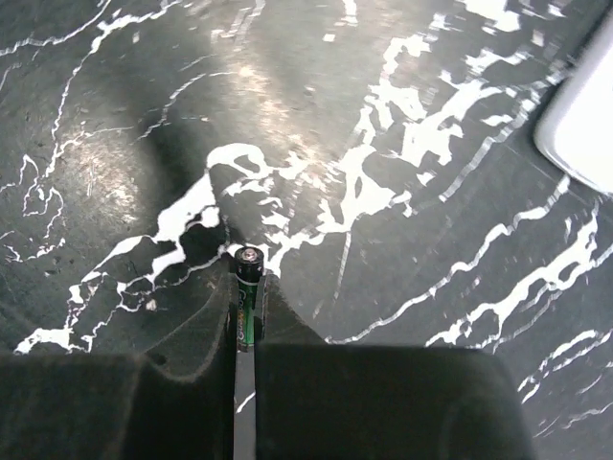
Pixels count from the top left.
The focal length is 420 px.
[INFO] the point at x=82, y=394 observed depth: 1.2 inches
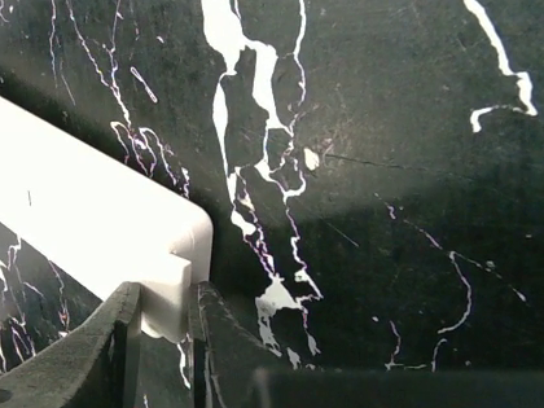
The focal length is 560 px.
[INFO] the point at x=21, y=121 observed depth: 6.8 inches
